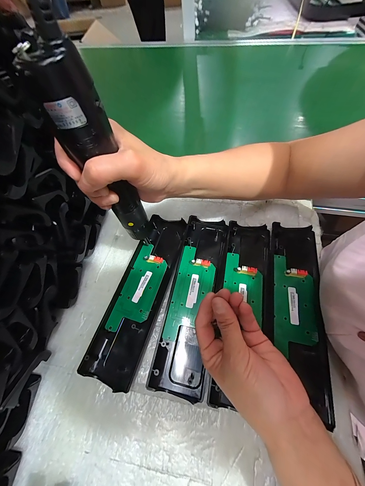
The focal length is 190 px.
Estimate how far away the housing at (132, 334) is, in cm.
29.0
